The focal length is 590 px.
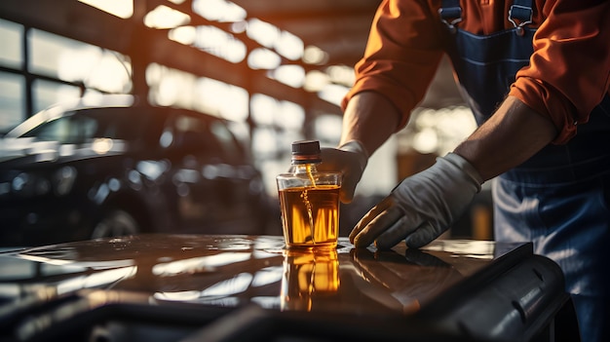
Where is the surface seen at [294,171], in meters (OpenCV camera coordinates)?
(-0.02, 0.00, 0.92)

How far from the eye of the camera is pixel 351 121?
1379mm

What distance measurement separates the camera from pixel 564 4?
1024 millimetres

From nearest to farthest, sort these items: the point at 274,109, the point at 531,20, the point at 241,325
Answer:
the point at 241,325
the point at 531,20
the point at 274,109

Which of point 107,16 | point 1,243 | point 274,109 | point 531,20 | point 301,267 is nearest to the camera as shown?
point 301,267

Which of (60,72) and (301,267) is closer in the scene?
(301,267)

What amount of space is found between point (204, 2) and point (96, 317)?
7597 mm

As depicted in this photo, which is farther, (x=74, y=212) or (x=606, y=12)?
(x=74, y=212)

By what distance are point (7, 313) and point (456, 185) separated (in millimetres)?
723

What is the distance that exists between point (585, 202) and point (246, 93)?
8799 mm

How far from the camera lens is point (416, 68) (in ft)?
4.58

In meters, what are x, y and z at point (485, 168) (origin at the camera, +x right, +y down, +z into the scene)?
(0.31, 0.00, 1.00)

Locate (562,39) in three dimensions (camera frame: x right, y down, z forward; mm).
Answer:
(441, -225, 1010)

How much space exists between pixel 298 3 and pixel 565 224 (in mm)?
7306

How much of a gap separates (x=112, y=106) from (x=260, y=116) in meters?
6.21

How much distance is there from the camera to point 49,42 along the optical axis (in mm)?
5277

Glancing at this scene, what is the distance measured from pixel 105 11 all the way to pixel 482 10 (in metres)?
5.65

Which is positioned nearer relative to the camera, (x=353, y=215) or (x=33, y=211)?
(x=33, y=211)

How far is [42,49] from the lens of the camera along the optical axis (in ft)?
16.6

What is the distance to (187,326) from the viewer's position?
1.48ft

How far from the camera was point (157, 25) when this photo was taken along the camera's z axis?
7.14m

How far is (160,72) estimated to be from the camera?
7.23 metres

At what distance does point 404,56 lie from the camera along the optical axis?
4.52ft
